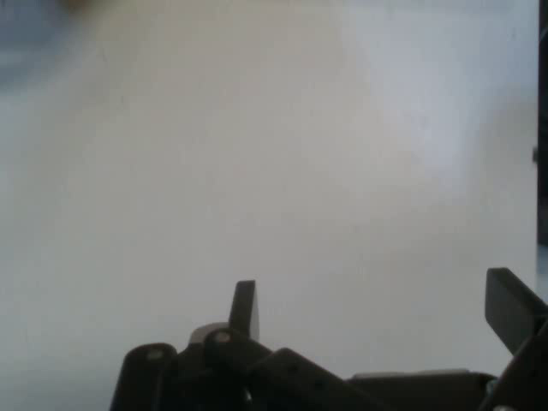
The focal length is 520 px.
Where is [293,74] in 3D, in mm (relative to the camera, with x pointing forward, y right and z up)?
(432, 16, 109)

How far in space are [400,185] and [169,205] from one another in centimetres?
19.2

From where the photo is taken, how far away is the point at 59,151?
41.2 centimetres

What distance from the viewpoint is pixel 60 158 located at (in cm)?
41.1

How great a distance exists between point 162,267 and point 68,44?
19.4cm

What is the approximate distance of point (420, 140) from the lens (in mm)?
438

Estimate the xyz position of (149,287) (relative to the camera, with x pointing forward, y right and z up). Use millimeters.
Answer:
(412, -99, -66)

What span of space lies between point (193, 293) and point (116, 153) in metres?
0.128

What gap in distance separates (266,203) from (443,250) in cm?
15.3

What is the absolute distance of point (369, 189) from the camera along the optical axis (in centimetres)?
43.2

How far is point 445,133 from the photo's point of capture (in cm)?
44.0

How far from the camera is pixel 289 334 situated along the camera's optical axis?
0.420 meters

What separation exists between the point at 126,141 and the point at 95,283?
0.115 meters

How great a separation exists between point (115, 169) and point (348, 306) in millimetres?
219

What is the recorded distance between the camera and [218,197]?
421 millimetres

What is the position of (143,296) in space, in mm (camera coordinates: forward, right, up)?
(411, -104, -73)

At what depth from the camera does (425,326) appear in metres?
0.430

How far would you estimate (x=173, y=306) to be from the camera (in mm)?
413
